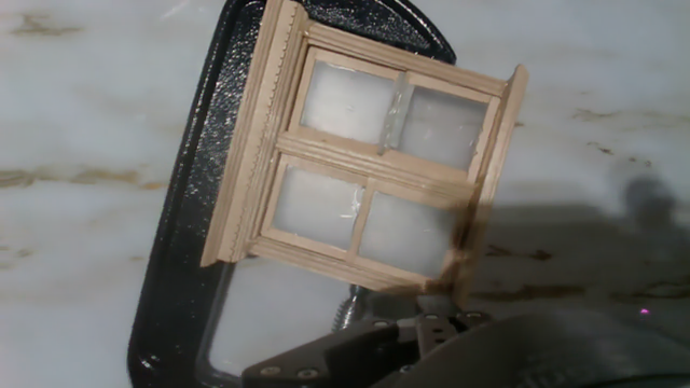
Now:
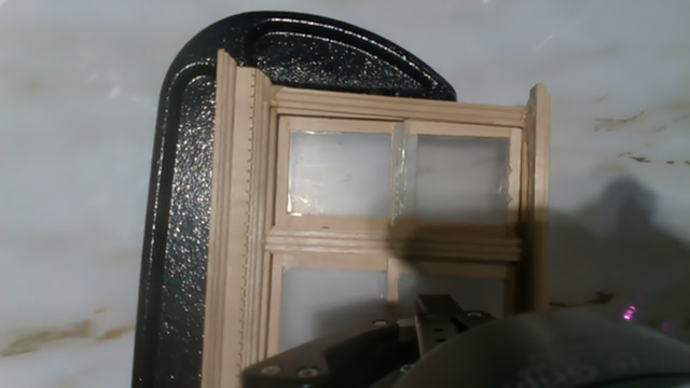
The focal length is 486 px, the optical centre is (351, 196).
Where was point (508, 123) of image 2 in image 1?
[490, 91]
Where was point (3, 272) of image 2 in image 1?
[81, 120]
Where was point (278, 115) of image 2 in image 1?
[309, 45]
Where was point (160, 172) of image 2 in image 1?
[209, 70]
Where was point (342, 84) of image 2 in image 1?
[366, 31]
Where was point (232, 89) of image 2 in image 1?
[276, 16]
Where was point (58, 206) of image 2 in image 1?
[130, 80]
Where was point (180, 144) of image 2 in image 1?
[229, 52]
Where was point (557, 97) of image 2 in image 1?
[547, 82]
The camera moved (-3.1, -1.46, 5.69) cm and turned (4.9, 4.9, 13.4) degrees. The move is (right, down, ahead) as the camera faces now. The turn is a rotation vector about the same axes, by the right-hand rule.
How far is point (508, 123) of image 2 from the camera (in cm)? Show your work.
Match in image 1: (490, 91)
Lens distortion: small
With the camera's turn undone = (490, 91) rotated by (-4.9, -4.9, -13.4) degrees = (422, 112)
Parallax in x = 422 - 508 = -86 px
Pixels from centre = 422 - 351 = 71 px
Depth = (focal length * move right - pixels from centre * move ahead) / parallax = (486 * (-3.1) - 71 * 5.69) / (-86) = (-1506.6 - 403.99) / (-86) = -1910.59 / (-86) = 22.2 cm
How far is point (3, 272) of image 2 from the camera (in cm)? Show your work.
Match in image 1: (81, 120)
Lens distortion: small
With the camera's turn undone = (81, 120) rotated by (-4.9, -4.9, -13.4) degrees = (19, 231)
Parallax in y = 231 - 272 = -41 px
Pixels from centre = 231 - 196 = 35 px
Depth = (focal length * move down - pixels from centre * move ahead) / parallax = (486 * (-1.46) - 35 * 5.69) / (-41) = (-709.56 - 199.15) / (-41) = -908.71 / (-41) = 22.2 cm
